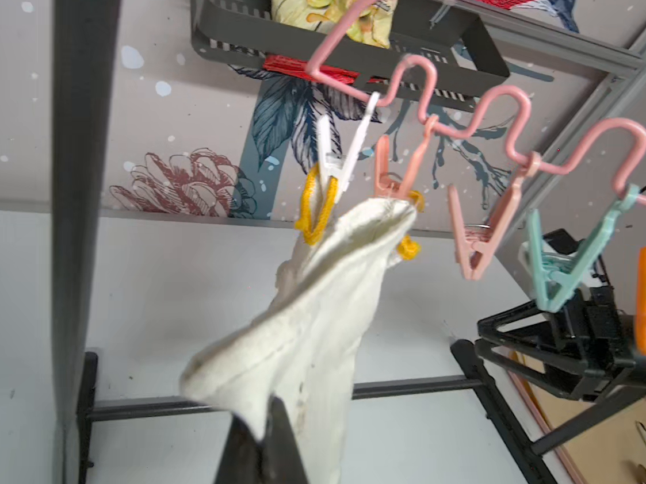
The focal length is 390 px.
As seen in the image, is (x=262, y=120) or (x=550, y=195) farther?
(x=550, y=195)

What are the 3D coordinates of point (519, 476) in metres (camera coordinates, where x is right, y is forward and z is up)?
(0.248, 0.602, -0.284)

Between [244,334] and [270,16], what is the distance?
45.2 centimetres

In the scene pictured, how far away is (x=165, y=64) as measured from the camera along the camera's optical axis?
0.517m

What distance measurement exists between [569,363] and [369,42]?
0.359m

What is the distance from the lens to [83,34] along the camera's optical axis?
0.252ft

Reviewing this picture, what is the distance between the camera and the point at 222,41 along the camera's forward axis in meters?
0.362

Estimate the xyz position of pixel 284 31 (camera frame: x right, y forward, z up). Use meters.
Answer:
(-0.040, 0.370, 0.198)

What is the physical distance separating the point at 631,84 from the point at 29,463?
1055 millimetres

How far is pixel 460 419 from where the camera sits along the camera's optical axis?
2.044 feet

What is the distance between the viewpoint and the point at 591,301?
38.9 centimetres

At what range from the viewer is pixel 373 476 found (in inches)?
20.09

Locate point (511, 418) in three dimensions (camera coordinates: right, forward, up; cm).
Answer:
(25.4, 63.1, -22.7)

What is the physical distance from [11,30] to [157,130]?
22.7cm

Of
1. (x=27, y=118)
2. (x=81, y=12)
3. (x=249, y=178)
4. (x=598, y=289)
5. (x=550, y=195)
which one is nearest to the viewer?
(x=81, y=12)

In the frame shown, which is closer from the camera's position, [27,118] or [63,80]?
[63,80]

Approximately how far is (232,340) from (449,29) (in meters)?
0.609

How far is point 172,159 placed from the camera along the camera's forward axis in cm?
62.2

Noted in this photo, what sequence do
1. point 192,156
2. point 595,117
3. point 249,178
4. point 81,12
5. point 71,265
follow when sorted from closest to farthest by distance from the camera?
1. point 81,12
2. point 71,265
3. point 192,156
4. point 249,178
5. point 595,117

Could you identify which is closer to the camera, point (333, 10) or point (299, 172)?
point (333, 10)

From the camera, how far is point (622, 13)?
728 mm

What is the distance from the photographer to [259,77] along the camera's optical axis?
58.7 cm

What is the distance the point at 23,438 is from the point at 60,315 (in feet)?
1.133
